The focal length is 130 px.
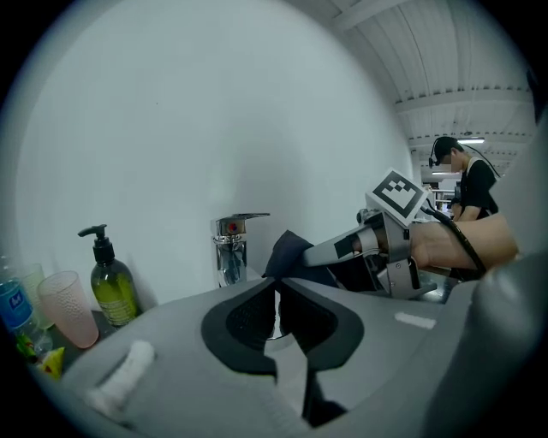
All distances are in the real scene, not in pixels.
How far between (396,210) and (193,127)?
1.061ft

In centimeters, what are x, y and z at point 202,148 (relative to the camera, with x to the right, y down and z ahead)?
(-12.6, -11.9, 19.0)

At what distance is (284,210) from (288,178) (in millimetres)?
74

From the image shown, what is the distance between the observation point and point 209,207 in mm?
206

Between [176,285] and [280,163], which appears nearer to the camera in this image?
[176,285]

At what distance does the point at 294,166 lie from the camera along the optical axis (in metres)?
0.290

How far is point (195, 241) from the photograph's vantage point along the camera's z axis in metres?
0.197

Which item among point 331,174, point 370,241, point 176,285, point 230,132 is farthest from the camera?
point 331,174

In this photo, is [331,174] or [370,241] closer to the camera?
[370,241]

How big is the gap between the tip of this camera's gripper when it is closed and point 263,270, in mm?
168

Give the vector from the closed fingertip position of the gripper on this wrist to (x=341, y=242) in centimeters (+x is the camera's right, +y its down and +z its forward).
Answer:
(7.4, -2.1, 4.0)

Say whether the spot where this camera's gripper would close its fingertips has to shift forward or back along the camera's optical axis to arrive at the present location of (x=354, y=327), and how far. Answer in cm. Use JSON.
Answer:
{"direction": "back", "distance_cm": 6.8}

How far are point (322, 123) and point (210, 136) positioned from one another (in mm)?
326

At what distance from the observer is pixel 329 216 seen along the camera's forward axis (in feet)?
1.196

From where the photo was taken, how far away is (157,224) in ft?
0.540

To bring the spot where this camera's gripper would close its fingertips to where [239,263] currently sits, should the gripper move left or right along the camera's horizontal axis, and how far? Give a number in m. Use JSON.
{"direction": "left", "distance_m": 0.053}

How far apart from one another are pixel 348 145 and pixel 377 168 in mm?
328

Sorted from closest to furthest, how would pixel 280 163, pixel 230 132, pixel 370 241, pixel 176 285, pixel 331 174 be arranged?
pixel 370 241 < pixel 176 285 < pixel 230 132 < pixel 280 163 < pixel 331 174

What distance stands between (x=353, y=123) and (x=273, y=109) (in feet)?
1.339

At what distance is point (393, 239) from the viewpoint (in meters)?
0.111

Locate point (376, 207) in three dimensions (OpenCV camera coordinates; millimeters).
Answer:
(126, -12, 138)

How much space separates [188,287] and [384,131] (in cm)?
133.9

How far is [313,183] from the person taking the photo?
1.066 feet

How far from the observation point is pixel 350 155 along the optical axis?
0.415m

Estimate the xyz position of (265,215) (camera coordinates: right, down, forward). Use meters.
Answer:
(-0.021, -0.004, 0.253)

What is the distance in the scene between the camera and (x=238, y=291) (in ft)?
0.259

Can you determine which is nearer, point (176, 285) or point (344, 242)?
point (344, 242)
